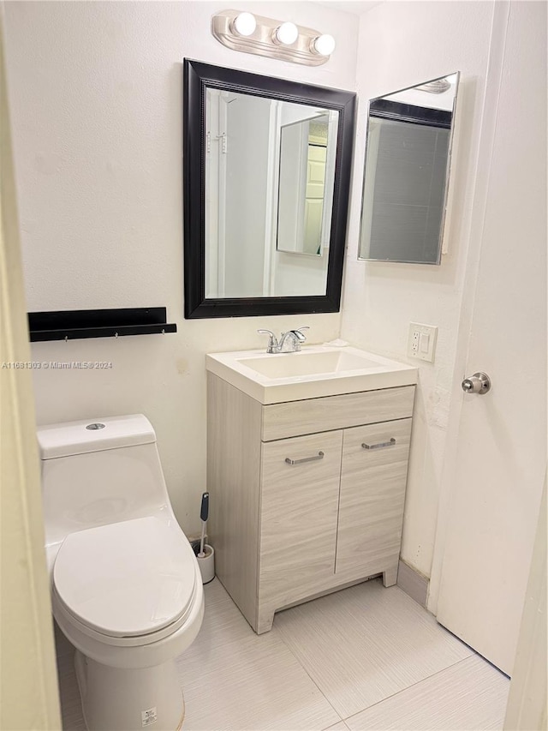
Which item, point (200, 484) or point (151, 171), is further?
point (200, 484)

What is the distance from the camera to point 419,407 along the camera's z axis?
6.38ft

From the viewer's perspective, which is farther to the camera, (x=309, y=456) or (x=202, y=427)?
(x=202, y=427)

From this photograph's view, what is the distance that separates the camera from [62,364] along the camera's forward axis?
180 centimetres

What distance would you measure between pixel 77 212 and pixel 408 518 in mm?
1633

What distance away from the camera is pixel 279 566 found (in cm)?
182

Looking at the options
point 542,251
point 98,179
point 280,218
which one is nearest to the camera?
point 542,251

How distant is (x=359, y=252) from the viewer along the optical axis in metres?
2.12

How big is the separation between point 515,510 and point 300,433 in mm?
695

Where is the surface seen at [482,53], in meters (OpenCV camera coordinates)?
(0.63, -0.95, 1.60)

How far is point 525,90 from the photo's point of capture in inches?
56.9

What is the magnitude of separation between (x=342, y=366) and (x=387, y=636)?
1004 millimetres

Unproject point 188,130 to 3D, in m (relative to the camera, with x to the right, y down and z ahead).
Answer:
(-0.29, -0.81, 1.82)

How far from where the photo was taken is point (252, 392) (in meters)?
1.71

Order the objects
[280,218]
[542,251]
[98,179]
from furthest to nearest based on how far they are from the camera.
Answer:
[280,218], [98,179], [542,251]

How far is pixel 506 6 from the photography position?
58.4 inches

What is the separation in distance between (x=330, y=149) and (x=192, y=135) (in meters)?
0.57

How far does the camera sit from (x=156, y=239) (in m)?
1.87

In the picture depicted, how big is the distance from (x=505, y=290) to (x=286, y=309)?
0.88 metres

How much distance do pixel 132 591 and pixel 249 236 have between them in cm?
130

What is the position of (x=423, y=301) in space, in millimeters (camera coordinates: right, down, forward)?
(535, -230, 1885)

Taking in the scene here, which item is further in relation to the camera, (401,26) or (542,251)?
(401,26)

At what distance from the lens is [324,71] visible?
2.04 metres
